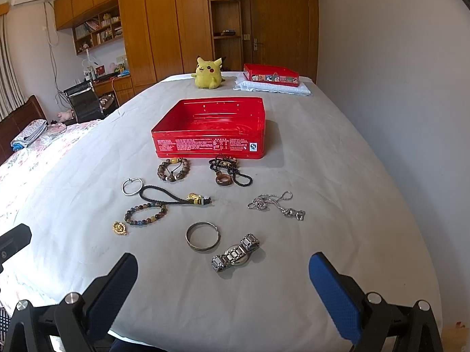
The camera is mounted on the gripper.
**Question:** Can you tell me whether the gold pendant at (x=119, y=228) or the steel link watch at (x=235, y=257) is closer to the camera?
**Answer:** The steel link watch

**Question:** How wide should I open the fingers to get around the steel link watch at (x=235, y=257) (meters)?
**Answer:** 0.028 m

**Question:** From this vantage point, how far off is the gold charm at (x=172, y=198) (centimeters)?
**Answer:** 35.8 cm

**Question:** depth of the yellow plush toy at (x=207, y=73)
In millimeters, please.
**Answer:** 816 mm

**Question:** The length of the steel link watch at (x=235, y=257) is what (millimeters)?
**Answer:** 68 mm

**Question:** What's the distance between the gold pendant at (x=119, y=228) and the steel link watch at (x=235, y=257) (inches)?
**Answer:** 7.7 in

